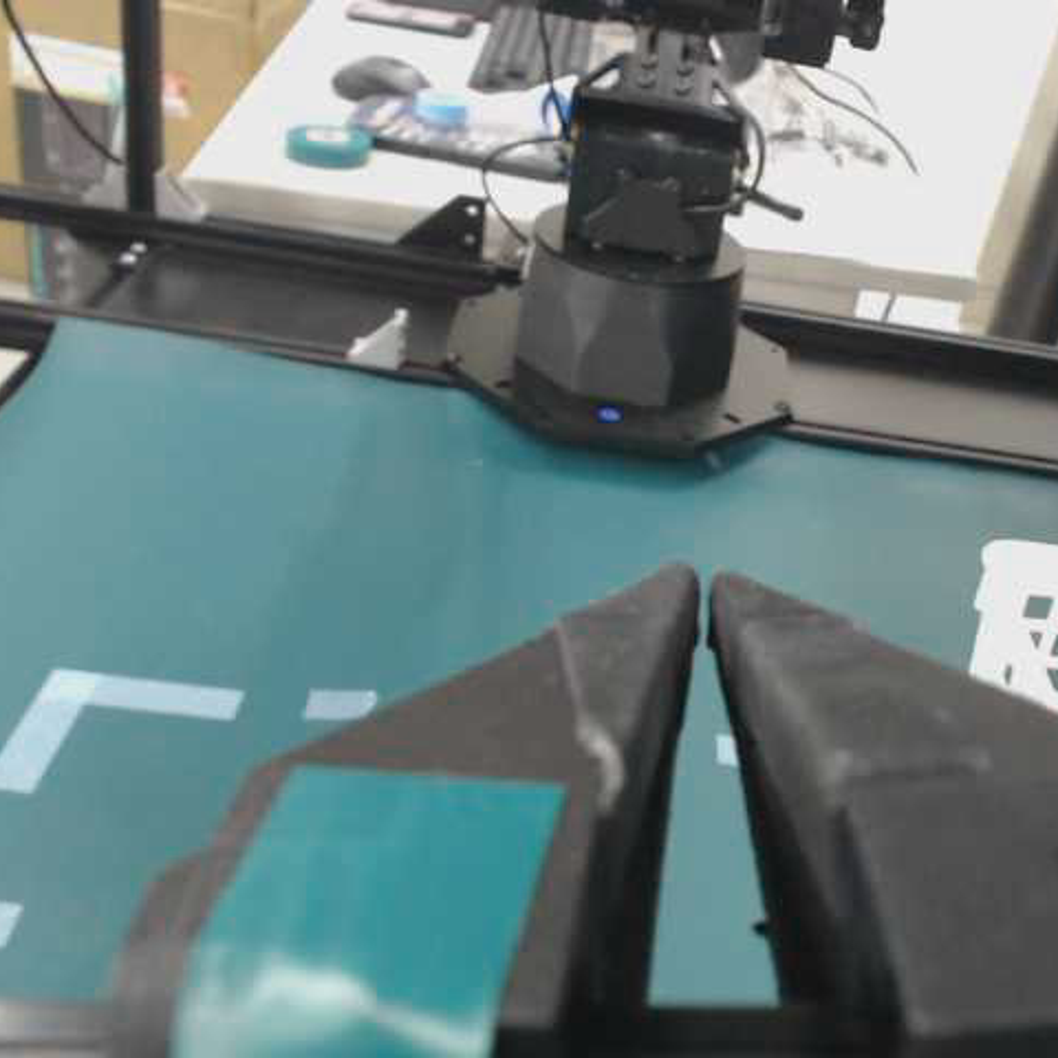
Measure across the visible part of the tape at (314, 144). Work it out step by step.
Physical size ≈ 7.1 cm
Edge pixels: (287, 147), (371, 147)
Size in pixels = 371 − 287 = 84 px
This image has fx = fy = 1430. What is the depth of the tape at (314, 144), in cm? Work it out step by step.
Depth = focal length × physical size / size in pixels = 1430 × 7.1 / 84 = 120.9 cm
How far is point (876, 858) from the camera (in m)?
0.083
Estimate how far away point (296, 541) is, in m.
0.663
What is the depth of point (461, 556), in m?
0.676
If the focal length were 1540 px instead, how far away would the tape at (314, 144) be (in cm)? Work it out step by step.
Depth = focal length × physical size / size in pixels = 1540 × 7.1 / 84 = 130.2 cm
